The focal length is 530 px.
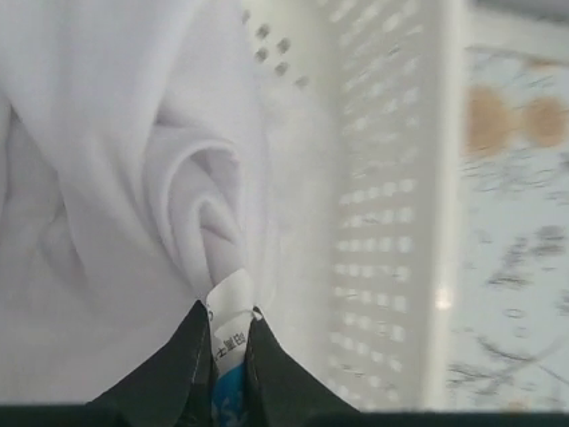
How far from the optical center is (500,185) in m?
0.315

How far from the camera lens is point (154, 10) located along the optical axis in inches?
6.36

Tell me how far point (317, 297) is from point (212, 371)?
0.497ft

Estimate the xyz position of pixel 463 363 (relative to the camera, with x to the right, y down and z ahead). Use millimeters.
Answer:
(101, 85, 301)

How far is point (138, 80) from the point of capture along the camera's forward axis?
0.511 ft

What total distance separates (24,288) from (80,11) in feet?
0.361

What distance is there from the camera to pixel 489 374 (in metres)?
0.304

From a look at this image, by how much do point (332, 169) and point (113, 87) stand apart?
0.417 ft

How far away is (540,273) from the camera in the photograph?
31.7cm

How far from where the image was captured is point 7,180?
0.671 feet

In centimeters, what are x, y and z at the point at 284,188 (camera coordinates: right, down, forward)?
(0.0, -1.2, 25.8)

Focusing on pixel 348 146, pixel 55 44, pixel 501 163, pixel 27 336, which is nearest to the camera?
pixel 55 44

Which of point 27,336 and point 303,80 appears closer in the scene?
point 27,336

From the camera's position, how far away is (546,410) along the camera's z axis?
0.309 m

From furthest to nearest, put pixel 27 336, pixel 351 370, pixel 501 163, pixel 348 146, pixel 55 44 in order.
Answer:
pixel 501 163
pixel 348 146
pixel 351 370
pixel 27 336
pixel 55 44

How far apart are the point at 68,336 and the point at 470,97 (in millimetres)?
252

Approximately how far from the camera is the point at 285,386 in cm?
8.5

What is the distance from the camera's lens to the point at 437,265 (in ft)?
0.625

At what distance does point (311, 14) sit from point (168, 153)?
0.138 metres

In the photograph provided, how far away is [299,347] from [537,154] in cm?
18.5

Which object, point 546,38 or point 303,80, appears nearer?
point 303,80

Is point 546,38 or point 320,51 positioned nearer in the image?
point 320,51

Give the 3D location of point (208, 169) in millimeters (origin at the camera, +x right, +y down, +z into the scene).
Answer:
(-23, -13, 157)
